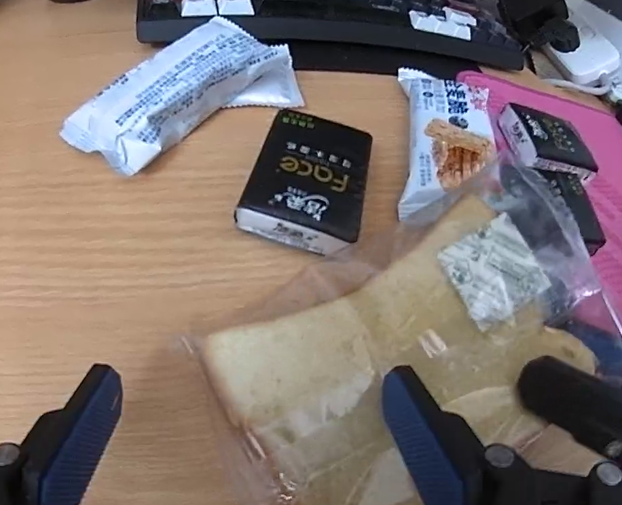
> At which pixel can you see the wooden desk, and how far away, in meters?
17,258, 0.138m
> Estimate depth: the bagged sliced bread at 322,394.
Estimated at 0.109m.
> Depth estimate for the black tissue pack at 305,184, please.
It's 0.163m away.
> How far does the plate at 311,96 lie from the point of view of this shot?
I can't tell, because I don't see any plate.
